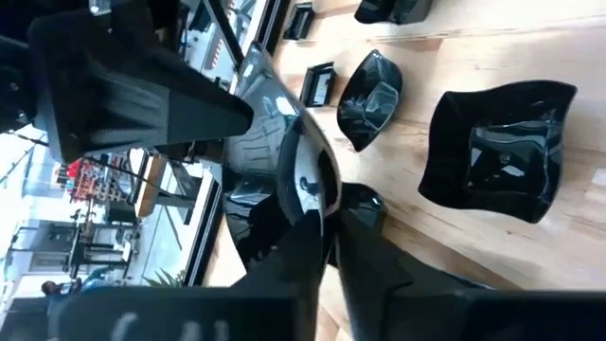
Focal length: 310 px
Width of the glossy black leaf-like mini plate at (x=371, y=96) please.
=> It measures about 0.102 m.
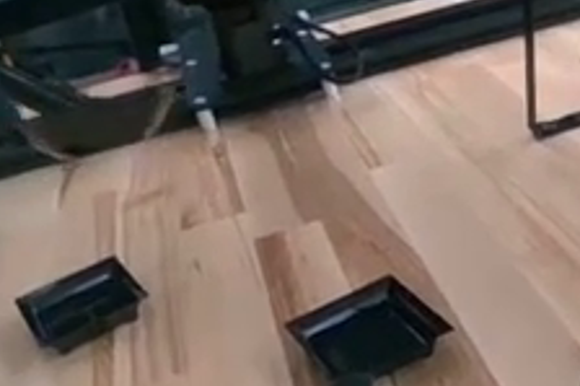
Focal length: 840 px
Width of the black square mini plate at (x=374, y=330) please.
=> It measures about 0.060 m.
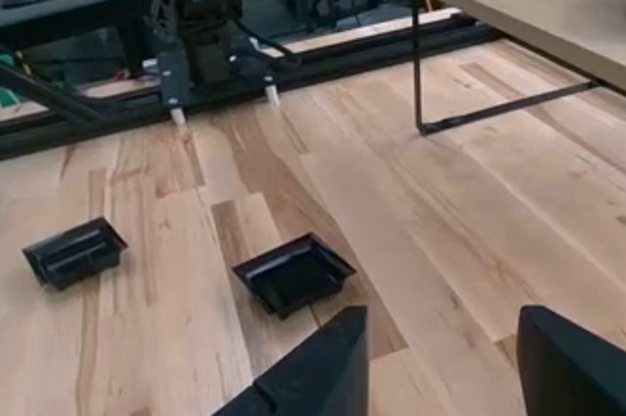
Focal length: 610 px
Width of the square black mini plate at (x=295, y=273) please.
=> It measures about 0.059 m.
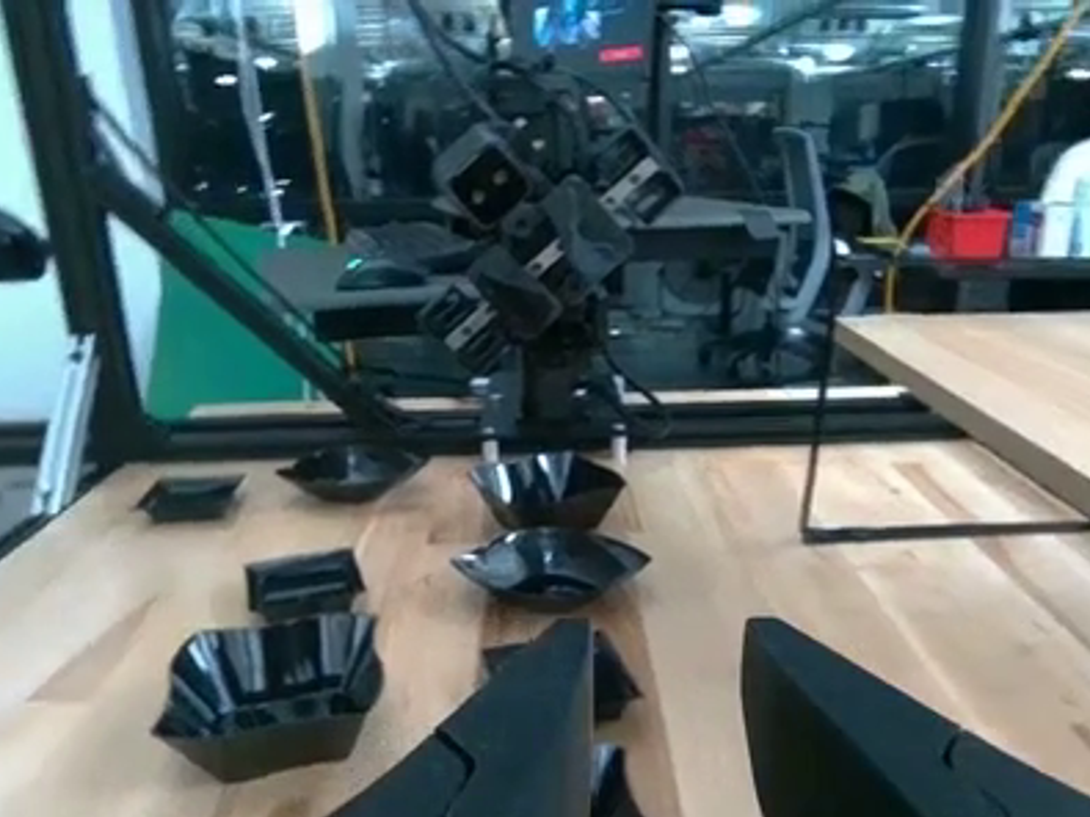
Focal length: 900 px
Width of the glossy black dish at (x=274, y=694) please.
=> It measures about 0.086 m.
